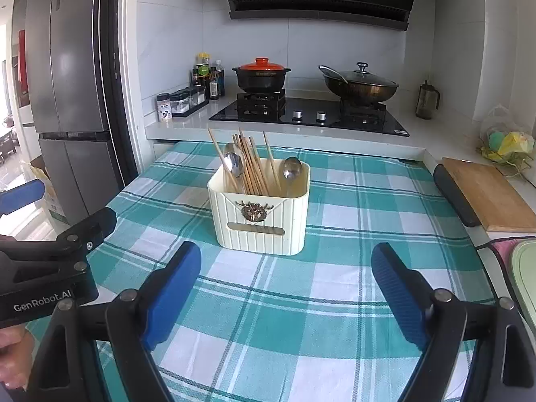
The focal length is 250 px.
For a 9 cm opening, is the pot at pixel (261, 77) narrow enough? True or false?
False.
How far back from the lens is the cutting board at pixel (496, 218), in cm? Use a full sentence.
By my estimate, the cutting board at pixel (496, 218) is 36.1 cm from the camera.
